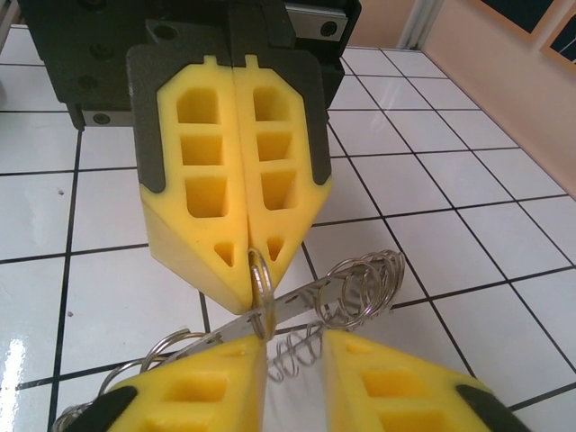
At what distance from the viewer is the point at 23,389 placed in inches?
8.80

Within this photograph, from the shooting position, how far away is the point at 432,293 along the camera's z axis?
0.332 m

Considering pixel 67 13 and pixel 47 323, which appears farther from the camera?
pixel 47 323

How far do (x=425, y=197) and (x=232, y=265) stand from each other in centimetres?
37.9

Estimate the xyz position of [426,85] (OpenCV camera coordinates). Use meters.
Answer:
(0.243, -0.237, 0.621)

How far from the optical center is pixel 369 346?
8.0 cm

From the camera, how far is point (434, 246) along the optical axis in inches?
14.65

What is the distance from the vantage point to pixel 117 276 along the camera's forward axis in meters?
0.284

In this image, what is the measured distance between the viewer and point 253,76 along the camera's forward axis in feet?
0.314

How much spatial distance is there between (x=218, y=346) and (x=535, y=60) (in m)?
0.672

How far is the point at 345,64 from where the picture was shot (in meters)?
0.610

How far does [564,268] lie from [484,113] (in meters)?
0.309

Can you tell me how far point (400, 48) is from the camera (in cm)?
78.4

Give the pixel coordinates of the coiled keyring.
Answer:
(364,283)

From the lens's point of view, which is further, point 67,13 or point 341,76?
point 341,76

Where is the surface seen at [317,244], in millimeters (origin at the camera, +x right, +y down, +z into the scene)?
(28, 24, 344)

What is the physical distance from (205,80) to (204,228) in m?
0.038

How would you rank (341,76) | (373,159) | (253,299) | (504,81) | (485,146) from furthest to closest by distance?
(504,81), (485,146), (373,159), (341,76), (253,299)
